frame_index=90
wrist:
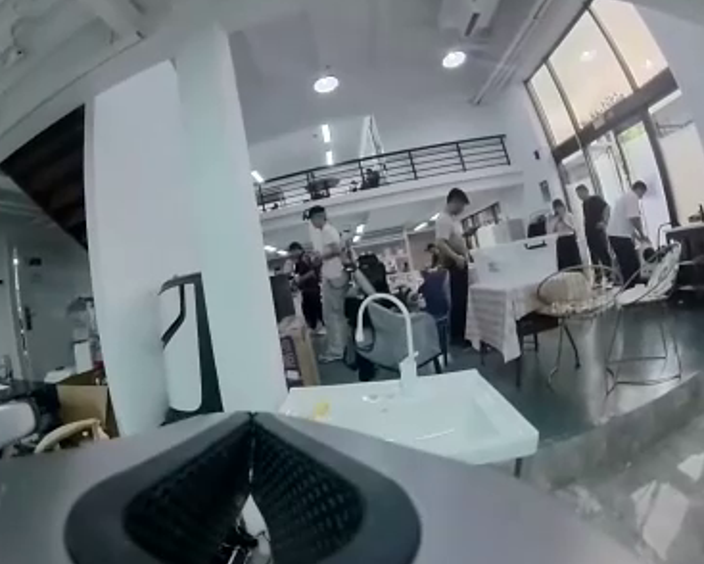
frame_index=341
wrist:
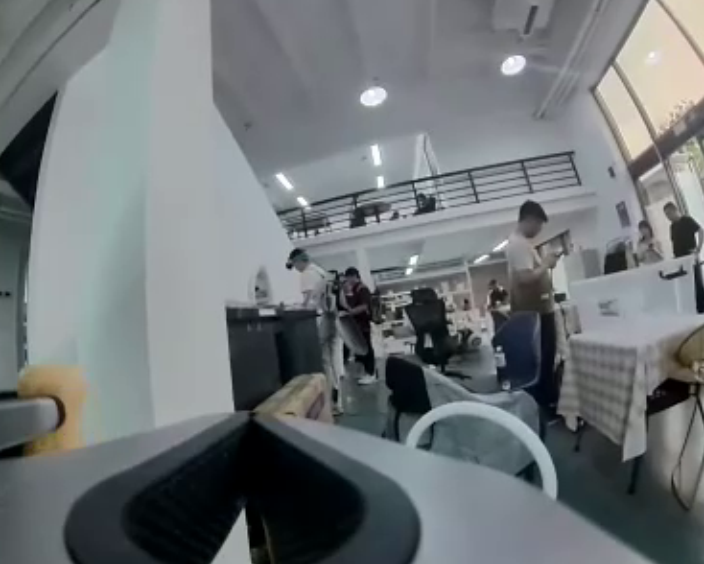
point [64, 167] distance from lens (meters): 0.85
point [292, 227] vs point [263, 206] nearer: point [263, 206]
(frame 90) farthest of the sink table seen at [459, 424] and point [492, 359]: point [492, 359]
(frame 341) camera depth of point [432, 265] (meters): 6.86
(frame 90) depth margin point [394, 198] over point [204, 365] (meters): 5.60
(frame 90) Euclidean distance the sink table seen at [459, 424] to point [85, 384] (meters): 2.11
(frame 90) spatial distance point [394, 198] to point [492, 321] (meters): 5.34
